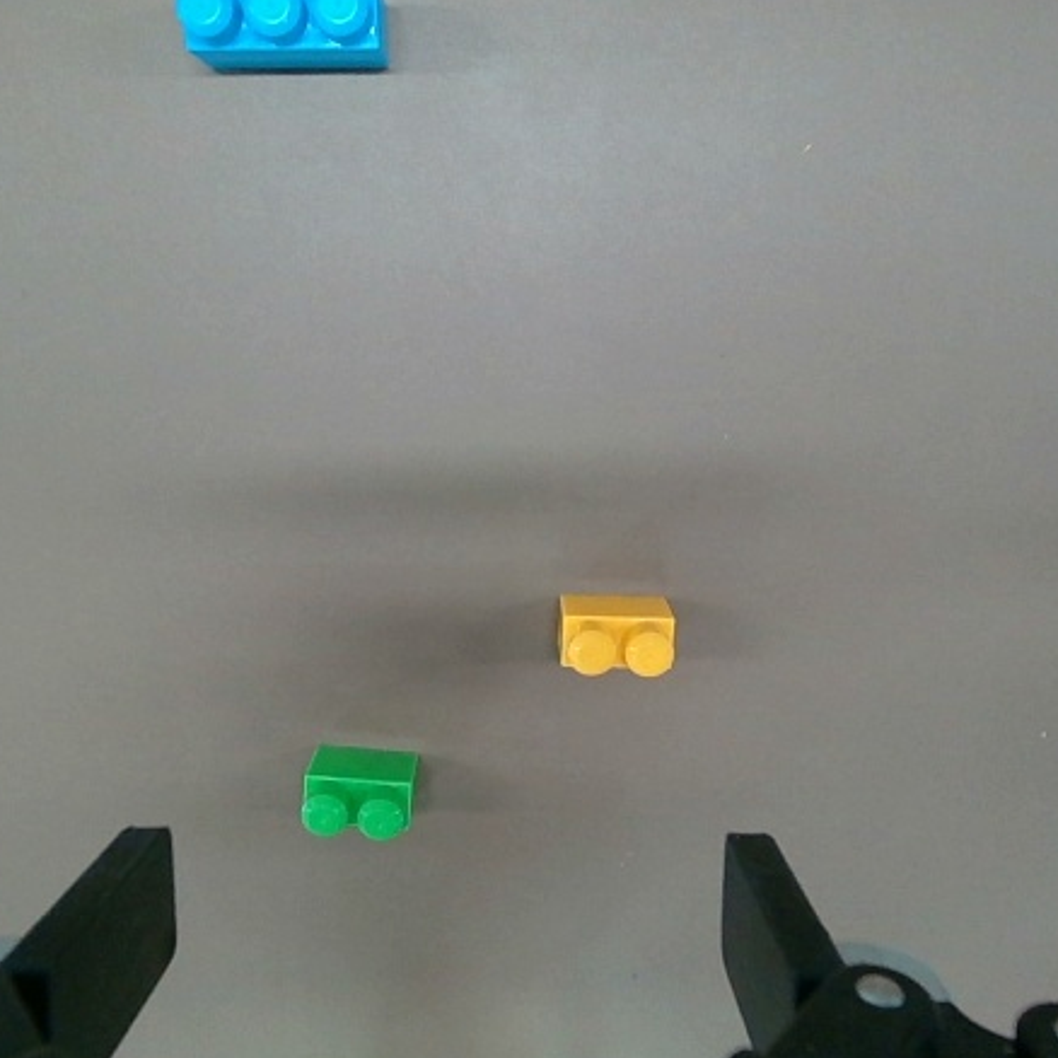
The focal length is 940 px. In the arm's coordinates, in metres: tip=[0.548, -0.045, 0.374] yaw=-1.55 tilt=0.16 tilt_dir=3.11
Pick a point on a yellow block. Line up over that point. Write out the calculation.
Yellow block: pixel (619, 631)
Spot straight below the gripper: (498, 444)
Error right in the image ~ 0.066 m
Error up in the image ~ -0.099 m
Image right, in the arm's axes = (cos(yaw), sin(yaw)) = (cos(-1.55), sin(-1.55)) = (0.021, -1.000)
Image up, in the arm's axes = (-sin(yaw), cos(yaw)) = (1.000, 0.021)
Move = error right * image right + error up * image up = 0.066 * (0.021, -1.000) + (-0.099) * (1.000, 0.021) = (-0.098, -0.068) m
Goal = tip + move = (0.548, -0.045) + (-0.098, -0.068) = (0.450, -0.113) m
Length of the move = sqrt((-0.098)**2 + (-0.068)**2) = 0.119 m
Lined up before moving (within 0.02 m)? 0.119 >= 0.02, so no
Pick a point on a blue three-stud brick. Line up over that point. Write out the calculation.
Blue three-stud brick: pixel (283, 20)
Spot straight below the gripper: (498, 444)
Error right in the image ~ -0.096 m
Error up in the image ~ 0.215 m
Image right, in the arm's axes = (cos(yaw), sin(yaw)) = (cos(-1.55), sin(-1.55)) = (0.021, -1.000)
Image up, in the arm's axes = (-sin(yaw), cos(yaw)) = (1.000, 0.021)
Move = error right * image right + error up * image up = -0.096 * (0.021, -1.000) + 0.215 * (1.000, 0.021) = (0.213, 0.101) m
Goal = tip + move = (0.548, -0.045) + (0.213, 0.101) = (0.761, 0.056) m
Length of the move = sqrt(0.213**2 + 0.101**2) = 0.236 m
Lined up before moving (within 0.02 m)? 0.236 >= 0.02, so no
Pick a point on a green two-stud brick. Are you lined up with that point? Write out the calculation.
Green two-stud brick: pixel (363, 793)
Spot straight below the gripper: (498, 444)
Error right in the image ~ -0.082 m
Error up in the image ~ -0.195 m
Image right, in the arm's axes = (cos(yaw), sin(yaw)) = (cos(-1.55), sin(-1.55)) = (0.021, -1.000)
Image up, in the arm's axes = (-sin(yaw), cos(yaw)) = (1.000, 0.021)
Move = error right * image right + error up * image up = -0.082 * (0.021, -1.000) + (-0.195) * (1.000, 0.021) = (-0.197, 0.078) m
Goal = tip + move = (0.548, -0.045) + (-0.197, 0.078) = (0.351, 0.033) m
Length of the move = sqrt((-0.197)**2 + 0.078**2) = 0.212 m
Lined up (within 0.02 m)? 0.212 >= 0.02, so no
